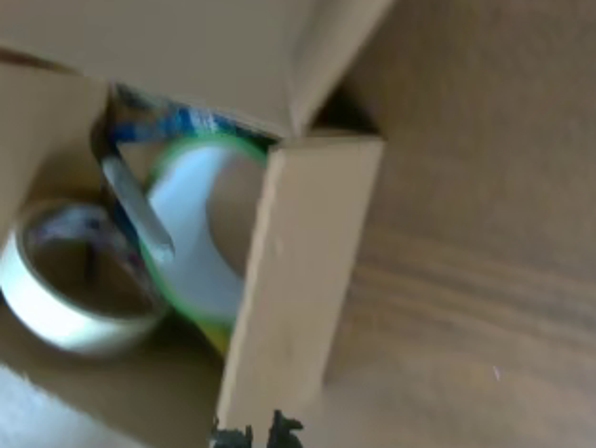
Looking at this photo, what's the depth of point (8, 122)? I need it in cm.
31.7 cm.
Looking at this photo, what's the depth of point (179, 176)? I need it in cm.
30.8 cm.
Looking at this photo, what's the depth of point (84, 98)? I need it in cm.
34.9 cm.
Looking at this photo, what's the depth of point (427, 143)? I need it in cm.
28.2 cm.
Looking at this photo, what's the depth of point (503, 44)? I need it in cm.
26.1 cm.
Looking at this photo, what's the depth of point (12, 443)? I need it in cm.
45.7 cm.
